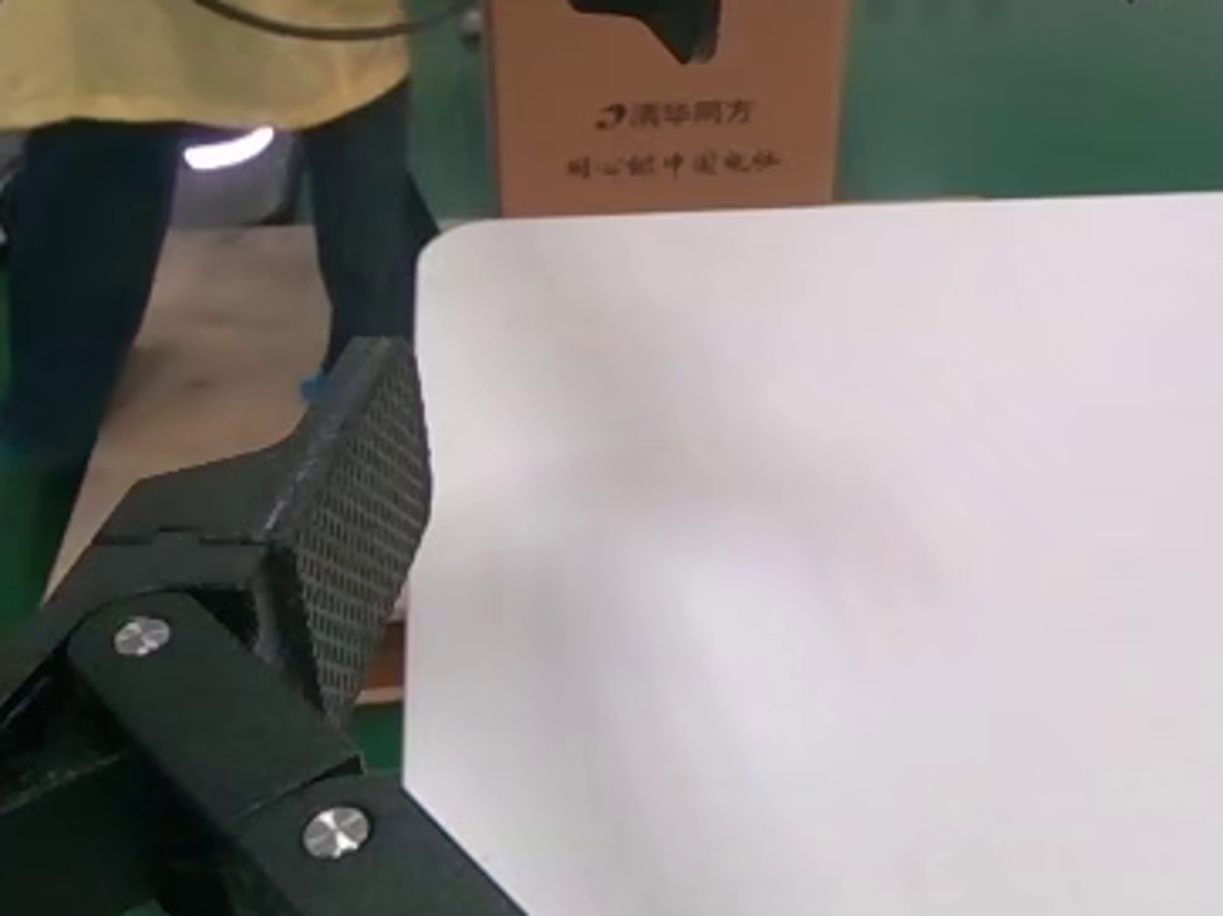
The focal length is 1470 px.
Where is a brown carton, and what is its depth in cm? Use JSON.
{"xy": [665, 95], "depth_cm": 164.5}
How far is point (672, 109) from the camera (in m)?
1.654
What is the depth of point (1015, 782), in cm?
56.9
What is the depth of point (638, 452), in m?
0.728
